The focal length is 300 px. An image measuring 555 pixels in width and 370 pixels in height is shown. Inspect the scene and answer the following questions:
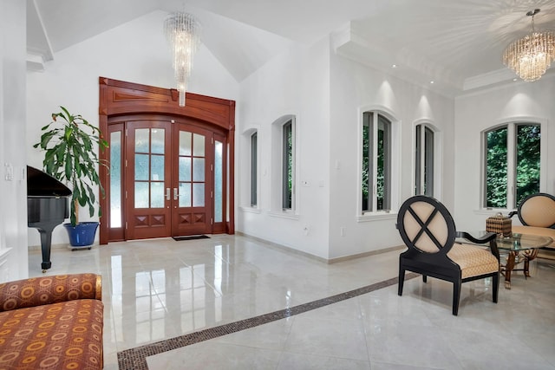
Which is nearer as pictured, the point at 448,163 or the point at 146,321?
the point at 146,321

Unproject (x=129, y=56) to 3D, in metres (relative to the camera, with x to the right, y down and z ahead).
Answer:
(-2.78, -2.42, 5.56)

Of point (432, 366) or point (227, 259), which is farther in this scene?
point (227, 259)

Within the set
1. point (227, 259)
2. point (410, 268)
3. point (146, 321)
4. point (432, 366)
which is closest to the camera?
point (432, 366)

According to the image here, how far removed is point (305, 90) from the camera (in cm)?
473

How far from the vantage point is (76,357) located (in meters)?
1.03

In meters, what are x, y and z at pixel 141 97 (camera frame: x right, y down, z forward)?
(-2.60, -1.68, 5.66)

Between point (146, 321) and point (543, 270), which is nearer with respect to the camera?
point (146, 321)

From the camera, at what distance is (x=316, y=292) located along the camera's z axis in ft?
10.0

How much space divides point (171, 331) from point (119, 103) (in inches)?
184

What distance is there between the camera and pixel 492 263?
2.74 metres

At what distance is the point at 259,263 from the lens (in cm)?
417

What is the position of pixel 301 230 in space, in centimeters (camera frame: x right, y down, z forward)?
(38, 74, 477)

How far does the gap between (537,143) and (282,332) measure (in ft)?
19.7

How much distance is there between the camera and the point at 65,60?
5047 mm

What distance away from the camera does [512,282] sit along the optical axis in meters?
3.40

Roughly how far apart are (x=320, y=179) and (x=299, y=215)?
74cm

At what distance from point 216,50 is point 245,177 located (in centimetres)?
273

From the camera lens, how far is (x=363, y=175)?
5.00 metres

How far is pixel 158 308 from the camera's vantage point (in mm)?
2629

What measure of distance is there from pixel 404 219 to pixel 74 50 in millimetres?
5886

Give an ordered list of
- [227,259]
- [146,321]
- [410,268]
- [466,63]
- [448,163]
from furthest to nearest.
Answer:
[448,163] → [466,63] → [227,259] → [410,268] → [146,321]

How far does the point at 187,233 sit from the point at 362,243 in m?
3.63
